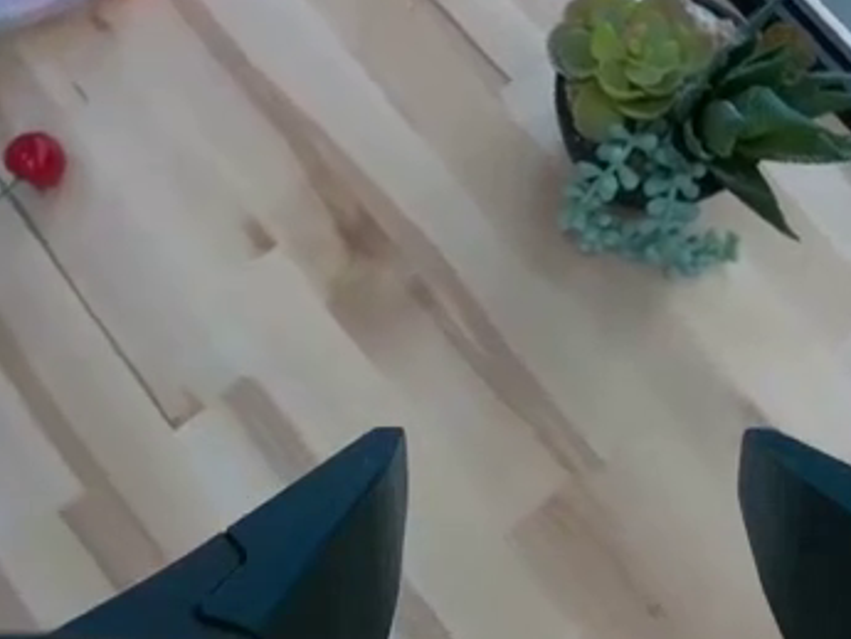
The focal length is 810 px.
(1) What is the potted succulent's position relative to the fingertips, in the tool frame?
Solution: right: 6.0 cm / up: 3.0 cm / forward: 24.0 cm
